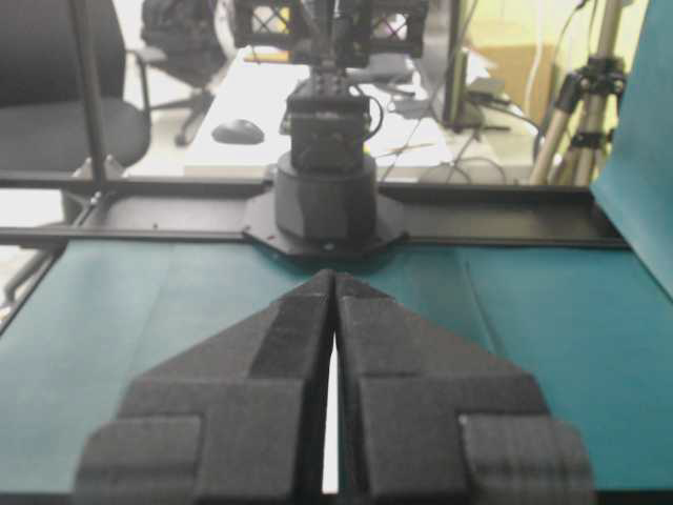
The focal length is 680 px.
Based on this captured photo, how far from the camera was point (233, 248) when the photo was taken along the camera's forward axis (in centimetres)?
67.3

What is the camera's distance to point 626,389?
0.49 metres

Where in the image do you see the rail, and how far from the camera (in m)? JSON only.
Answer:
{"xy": [505, 218], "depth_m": 0.744}

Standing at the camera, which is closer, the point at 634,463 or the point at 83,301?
the point at 634,463

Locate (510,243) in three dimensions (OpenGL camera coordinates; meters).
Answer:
(0.178, 0.019, -0.684)

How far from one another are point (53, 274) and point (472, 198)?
45.5cm

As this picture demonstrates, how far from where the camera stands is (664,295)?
1.971ft

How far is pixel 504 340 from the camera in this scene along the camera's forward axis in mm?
552

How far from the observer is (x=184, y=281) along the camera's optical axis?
0.62 metres

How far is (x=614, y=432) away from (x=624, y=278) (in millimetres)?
212

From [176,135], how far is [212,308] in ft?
6.87

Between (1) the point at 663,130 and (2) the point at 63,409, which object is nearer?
(2) the point at 63,409

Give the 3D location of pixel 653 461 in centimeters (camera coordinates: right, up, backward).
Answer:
(20.5, -12.7, -43.6)

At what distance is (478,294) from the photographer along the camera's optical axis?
0.61 meters

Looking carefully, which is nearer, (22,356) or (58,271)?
(22,356)

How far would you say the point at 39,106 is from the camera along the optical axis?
1655 millimetres

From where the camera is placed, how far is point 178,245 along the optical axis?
68.2cm

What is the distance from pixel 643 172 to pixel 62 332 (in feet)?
1.79
